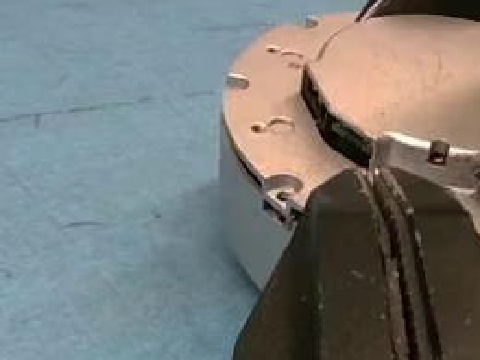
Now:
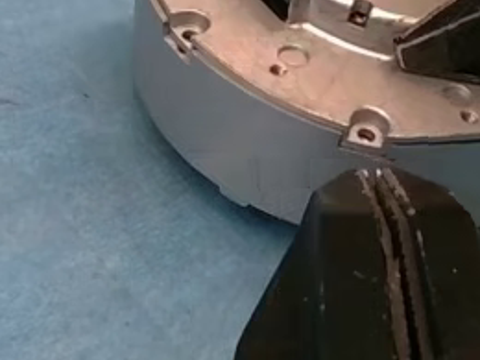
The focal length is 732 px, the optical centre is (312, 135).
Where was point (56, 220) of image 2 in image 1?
[128, 313]
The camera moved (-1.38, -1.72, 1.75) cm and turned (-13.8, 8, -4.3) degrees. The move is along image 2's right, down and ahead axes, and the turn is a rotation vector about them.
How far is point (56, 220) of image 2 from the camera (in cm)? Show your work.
Same point in image 1: (128, 313)
Lens distortion: small
Without the rotation = (128, 313) rotated by (13.8, -8, 4.3) degrees = (14, 119)
Disparity in y = 119 - 220 = -101 px
Pixels from centre = 119 - 135 = -16 px
Depth = (focal length × move down - pixels from centre × move ahead) / disparity = (732 × (-1.72) - (-16) × 1.75) / (-101) = (-1259.04 - (-28)) / (-101) = -1231.04 / (-101) = 12.2 cm
